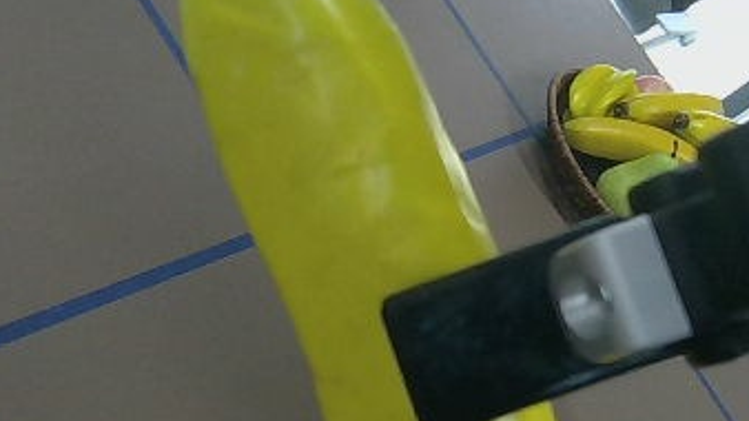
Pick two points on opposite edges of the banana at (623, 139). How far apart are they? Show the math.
True size ≈ 11.1 cm
Endpoints: (568, 139), (679, 139)
Apparent size = 679 − 568 = 111 px
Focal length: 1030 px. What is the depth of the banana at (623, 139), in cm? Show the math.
Distance from the camera = focal length × true size / apparent size = 1030 × 11.1 / 111 = 103.0 cm
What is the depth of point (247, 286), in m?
0.68
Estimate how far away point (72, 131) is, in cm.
63.9
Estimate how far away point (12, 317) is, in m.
0.55
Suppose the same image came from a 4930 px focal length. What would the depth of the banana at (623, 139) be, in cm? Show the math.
Distance from the camera = focal length × true size / apparent size = 4930 × 11.1 / 111 = 493.0 cm
